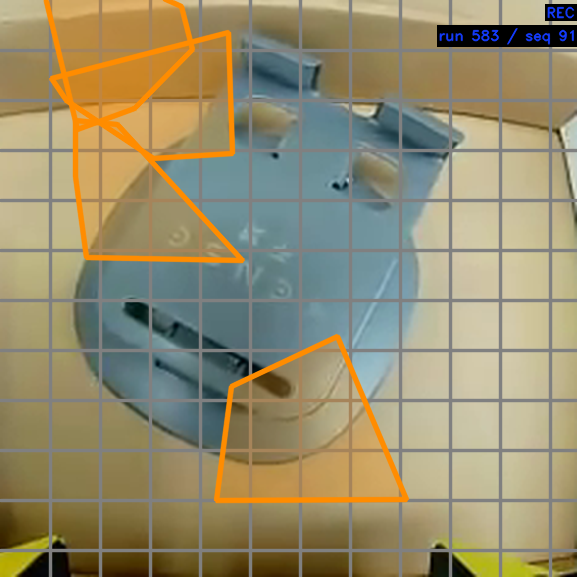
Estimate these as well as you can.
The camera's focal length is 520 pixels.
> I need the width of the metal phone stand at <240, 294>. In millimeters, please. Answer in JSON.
{"answer_mm": 79}
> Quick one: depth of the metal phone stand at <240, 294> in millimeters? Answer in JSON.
{"answer_mm": 110}
